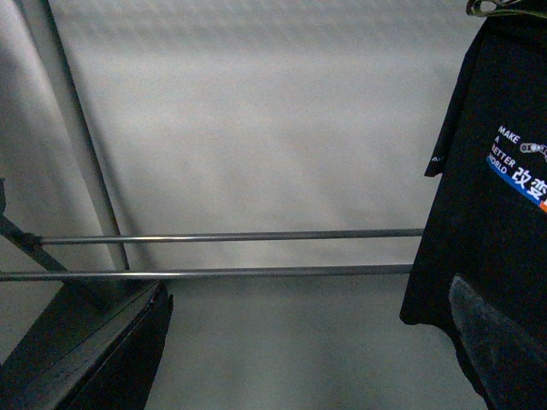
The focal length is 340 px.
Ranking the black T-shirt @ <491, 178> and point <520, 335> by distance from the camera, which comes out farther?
black T-shirt @ <491, 178>

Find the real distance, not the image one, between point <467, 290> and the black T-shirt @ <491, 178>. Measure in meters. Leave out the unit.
0.658

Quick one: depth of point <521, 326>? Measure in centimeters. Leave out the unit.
7.4

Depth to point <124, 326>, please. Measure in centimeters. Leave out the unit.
7.8

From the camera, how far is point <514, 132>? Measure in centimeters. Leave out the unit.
57.0

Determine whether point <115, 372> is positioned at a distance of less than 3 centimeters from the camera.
No.

